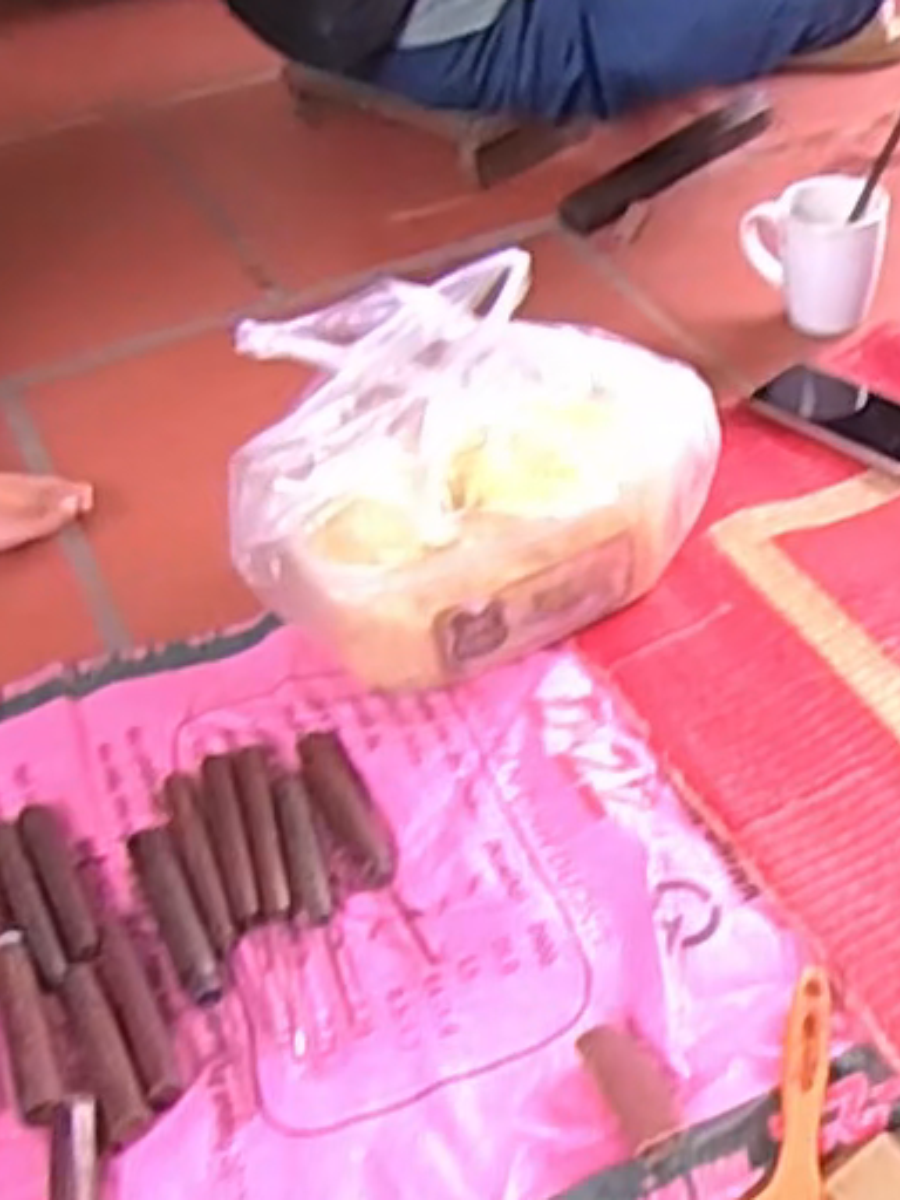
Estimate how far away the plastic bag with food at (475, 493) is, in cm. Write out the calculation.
Edges: (228, 467), (715, 467)
Real size ≈ 31.4 cm
Apparent size = 715 - 228 = 487 px
Focal length ≈ 1410 px
Distance from the camera = focal length * real size / apparent size = 1410 * 31.4 / 487 = 90.9 cm
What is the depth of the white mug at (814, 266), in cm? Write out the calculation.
Edges: (814, 176), (814, 338)
Real size ≈ 13.3 cm
Apparent size = 338 - 176 = 162 px
Distance from the camera = focal length * real size / apparent size = 1410 * 13.3 / 162 = 115.8 cm
